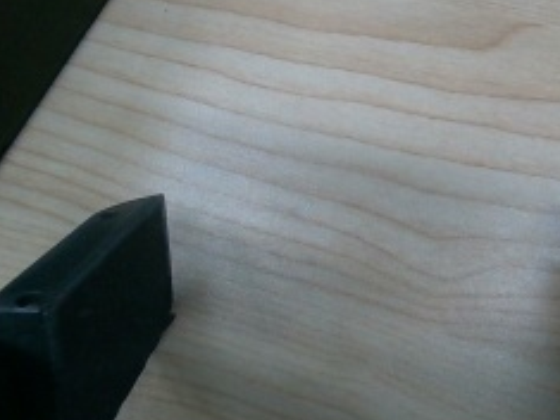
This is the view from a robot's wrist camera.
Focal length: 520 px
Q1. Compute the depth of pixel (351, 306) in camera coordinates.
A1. 9.9 centimeters.

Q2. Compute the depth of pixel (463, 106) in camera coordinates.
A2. 11.7 centimeters.

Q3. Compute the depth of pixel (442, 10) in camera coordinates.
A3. 13.2 centimeters.

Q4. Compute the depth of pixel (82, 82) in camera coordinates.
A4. 13.1 centimeters.

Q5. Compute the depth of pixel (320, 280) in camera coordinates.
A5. 10.2 centimeters.

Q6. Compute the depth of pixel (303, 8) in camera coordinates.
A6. 13.6 centimeters.

